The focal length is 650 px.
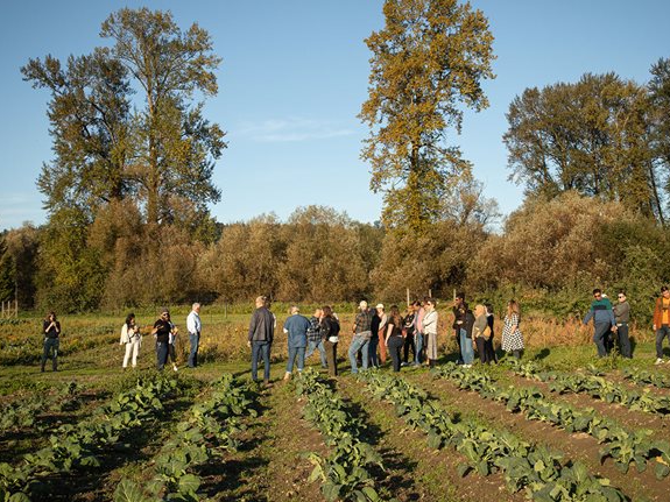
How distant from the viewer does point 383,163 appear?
28475 mm

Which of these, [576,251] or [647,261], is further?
[576,251]

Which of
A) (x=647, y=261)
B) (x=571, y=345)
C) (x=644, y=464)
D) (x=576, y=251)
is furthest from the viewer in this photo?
(x=576, y=251)

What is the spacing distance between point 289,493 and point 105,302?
4185 centimetres

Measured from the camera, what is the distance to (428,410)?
31.9 feet

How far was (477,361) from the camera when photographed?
17.2 m

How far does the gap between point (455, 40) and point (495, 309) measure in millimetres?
11636

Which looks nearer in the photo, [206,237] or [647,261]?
[647,261]

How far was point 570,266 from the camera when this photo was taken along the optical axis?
110ft

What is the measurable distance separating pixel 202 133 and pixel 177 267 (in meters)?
9.66

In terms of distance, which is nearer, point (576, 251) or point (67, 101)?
point (576, 251)

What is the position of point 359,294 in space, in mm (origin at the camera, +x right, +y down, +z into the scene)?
(2010, 3506, 52777)

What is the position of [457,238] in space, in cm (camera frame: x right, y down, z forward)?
(700, -73, 3683)

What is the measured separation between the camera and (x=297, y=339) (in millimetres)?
15460

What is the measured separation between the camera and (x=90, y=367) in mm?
20200

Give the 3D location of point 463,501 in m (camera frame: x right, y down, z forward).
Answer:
(1.38, 2.69, 6.91)

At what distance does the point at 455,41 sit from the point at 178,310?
26081mm

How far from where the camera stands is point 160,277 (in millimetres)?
46151

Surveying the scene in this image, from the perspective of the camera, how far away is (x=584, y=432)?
8.71 m

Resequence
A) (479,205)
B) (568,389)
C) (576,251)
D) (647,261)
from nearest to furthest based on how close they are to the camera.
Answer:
1. (568,389)
2. (647,261)
3. (576,251)
4. (479,205)

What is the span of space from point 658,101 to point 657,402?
132ft

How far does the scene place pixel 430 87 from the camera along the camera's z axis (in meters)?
28.2

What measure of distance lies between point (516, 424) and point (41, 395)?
9.33 m
